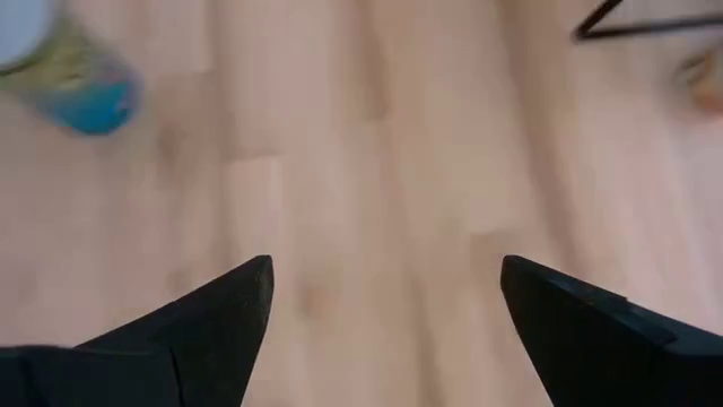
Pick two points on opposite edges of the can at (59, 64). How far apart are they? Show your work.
Physical span ≈ 5.4 cm
Opposite edges: (24, 101), (88, 35)
Span in pixels = √((88 − 24)² + (101 − 35)²) = 92 px
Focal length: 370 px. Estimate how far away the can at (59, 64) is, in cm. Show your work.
Distance from the camera = focal length × physical span / span in pixels = 370 × 5.4 / 92 = 21.7 cm
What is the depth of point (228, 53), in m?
0.297
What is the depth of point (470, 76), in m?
0.313
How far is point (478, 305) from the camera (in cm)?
28.3
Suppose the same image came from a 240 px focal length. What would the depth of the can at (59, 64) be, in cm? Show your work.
Distance from the camera = focal length × physical span / span in pixels = 240 × 5.4 / 92 = 14.1 cm
